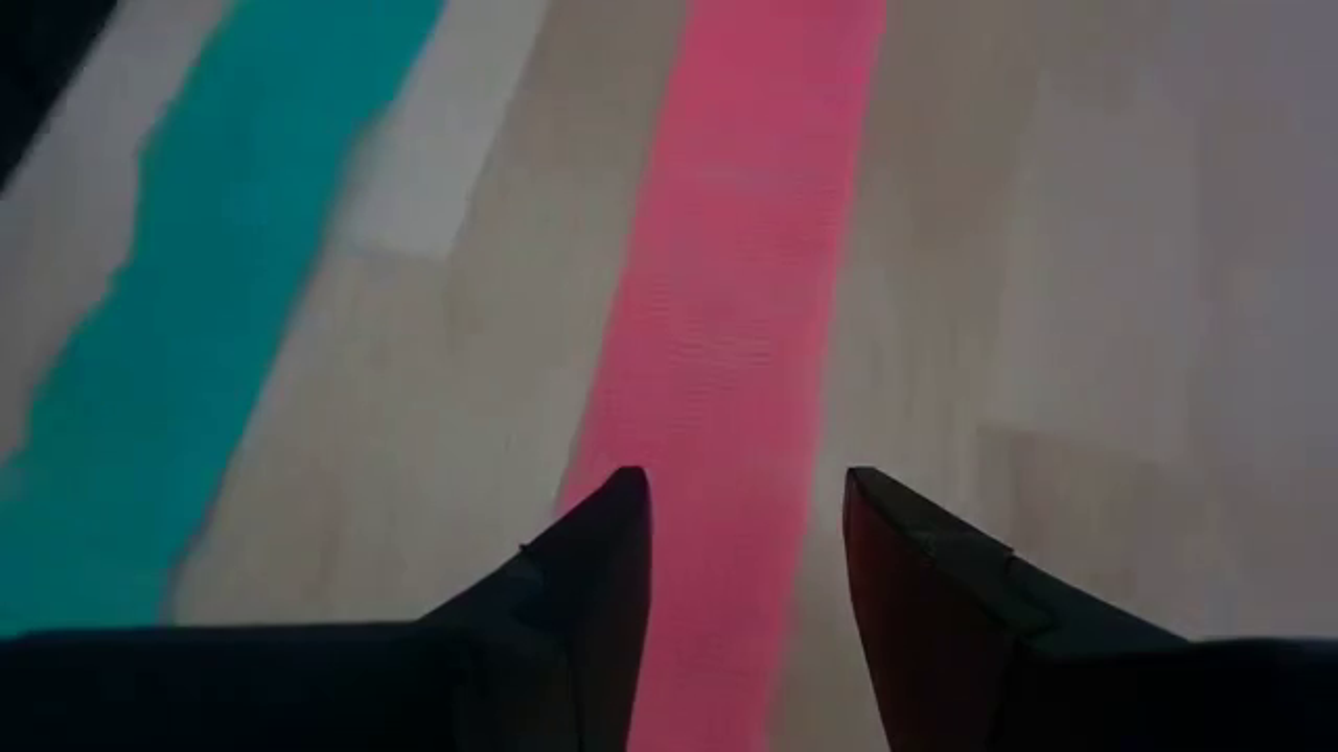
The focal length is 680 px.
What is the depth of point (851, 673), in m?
0.131
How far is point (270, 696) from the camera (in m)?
0.035
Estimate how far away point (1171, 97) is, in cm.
16.8
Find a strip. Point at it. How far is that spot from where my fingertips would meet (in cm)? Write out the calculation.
Where the fingertips would meet: at (741, 493), depth ≈ 10.9 cm
Strip: at (703, 395), depth ≈ 14.7 cm
Ahead = object depth - fingertip depth = 14.7 - 10.9 = 3.8 cm
Right of the fingertips ≈ -0.4 cm
Down from the fingertips ≈ -1.5 cm
Straight-line distance = sqrt(ahead^2 + right^2 + down^2) = sqrt(3.8^2 + (-0.4)^2 + (-1.5)^2) = 4.1 cm
